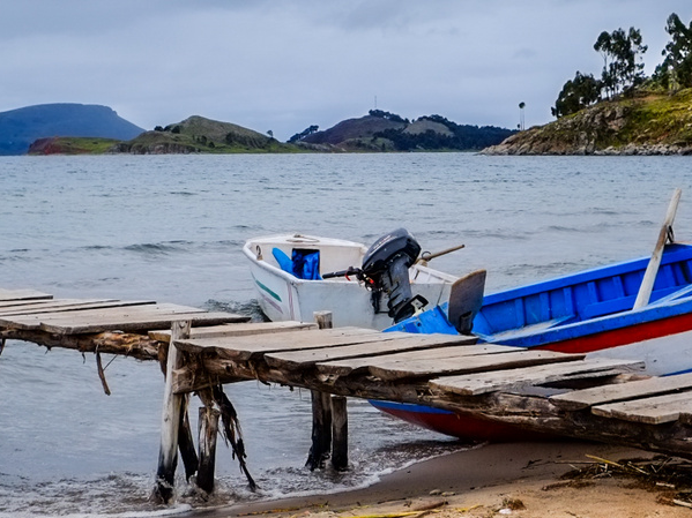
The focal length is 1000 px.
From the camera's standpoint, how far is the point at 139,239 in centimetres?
3821

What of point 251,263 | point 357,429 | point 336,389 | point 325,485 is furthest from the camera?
point 251,263

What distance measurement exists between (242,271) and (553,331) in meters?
19.6

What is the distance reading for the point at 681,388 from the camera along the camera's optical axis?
7565 millimetres

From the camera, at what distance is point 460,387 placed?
7467 millimetres

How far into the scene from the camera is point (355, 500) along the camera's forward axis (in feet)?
30.1

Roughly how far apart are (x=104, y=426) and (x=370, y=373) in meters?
5.75

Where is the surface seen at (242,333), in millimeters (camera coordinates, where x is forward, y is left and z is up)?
(9664, 990, -689)

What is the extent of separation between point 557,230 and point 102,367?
32721mm

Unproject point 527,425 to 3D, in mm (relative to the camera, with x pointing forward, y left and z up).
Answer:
(7461, -1297, -1167)

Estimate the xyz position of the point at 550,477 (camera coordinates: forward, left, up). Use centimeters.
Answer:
(883, -172, -180)

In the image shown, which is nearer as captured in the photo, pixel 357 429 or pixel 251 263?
pixel 357 429

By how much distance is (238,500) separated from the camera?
9557mm

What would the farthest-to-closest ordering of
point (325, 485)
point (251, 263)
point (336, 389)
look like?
1. point (251, 263)
2. point (325, 485)
3. point (336, 389)

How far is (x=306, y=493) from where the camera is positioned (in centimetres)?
970

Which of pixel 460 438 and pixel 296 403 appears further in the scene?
pixel 296 403

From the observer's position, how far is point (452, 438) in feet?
38.6

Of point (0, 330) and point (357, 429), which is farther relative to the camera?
point (357, 429)

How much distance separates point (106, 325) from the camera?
374 inches

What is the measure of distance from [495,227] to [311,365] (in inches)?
1374

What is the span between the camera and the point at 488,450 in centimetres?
1083

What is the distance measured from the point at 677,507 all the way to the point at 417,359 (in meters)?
2.23

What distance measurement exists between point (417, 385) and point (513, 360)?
43.8 inches
